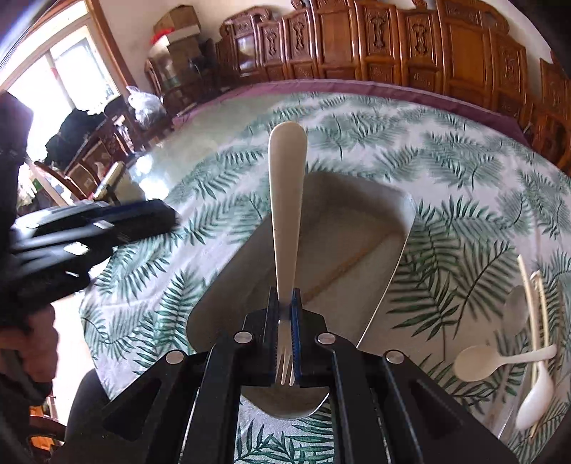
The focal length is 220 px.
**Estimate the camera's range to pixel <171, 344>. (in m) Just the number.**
0.199

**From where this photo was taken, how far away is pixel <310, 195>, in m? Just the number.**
0.233

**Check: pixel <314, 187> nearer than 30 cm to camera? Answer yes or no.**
yes

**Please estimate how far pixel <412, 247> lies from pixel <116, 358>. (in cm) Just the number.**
38.6

